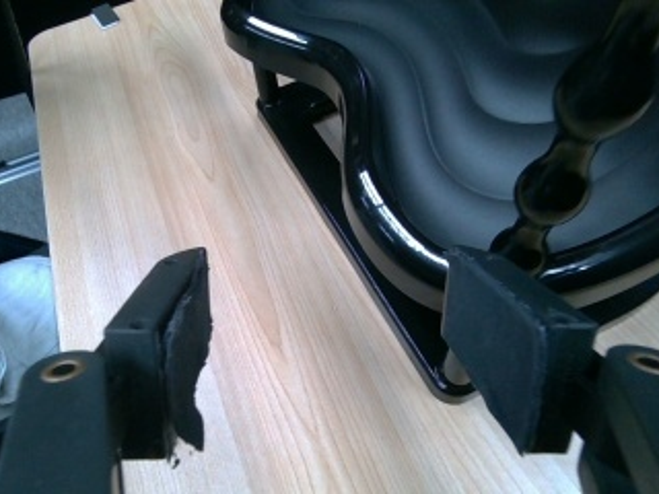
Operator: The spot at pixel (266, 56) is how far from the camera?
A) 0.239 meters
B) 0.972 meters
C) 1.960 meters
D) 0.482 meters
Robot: A) 0.239 meters
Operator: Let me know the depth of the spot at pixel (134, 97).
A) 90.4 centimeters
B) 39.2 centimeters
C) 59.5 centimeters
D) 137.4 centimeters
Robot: B) 39.2 centimeters
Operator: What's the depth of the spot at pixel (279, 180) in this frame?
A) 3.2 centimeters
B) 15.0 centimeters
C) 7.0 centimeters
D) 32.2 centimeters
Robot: D) 32.2 centimeters
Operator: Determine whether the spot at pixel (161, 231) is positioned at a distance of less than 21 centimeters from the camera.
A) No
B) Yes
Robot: A) No
